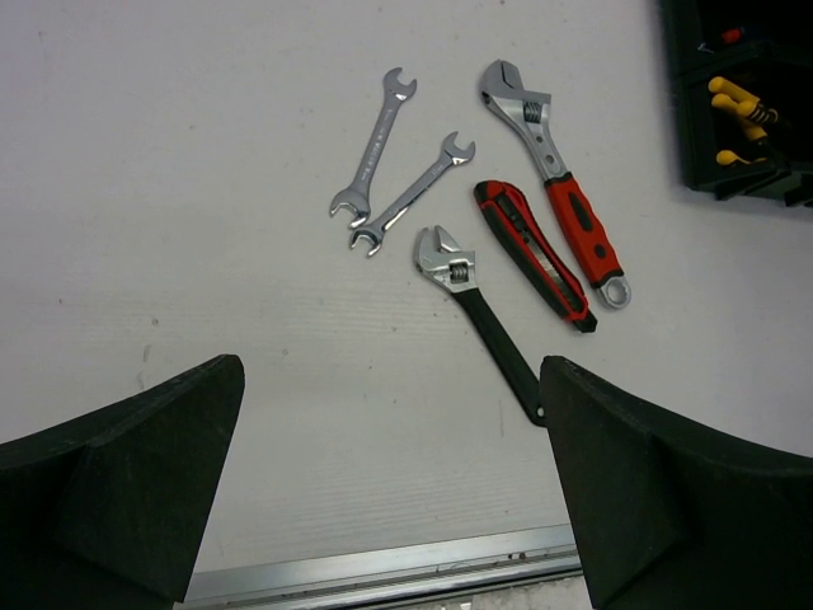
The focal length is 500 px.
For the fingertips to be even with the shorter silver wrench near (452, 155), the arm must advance 298 mm.
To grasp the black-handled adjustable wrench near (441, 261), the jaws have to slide right.
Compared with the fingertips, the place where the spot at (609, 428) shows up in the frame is lower.
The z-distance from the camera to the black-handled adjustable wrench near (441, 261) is 403 mm.
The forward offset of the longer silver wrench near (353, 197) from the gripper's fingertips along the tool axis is 244 mm.
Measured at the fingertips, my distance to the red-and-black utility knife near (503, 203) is 301 mm.
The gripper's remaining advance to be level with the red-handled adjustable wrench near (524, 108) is 348 mm.
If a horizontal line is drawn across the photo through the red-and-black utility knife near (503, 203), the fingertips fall below it.
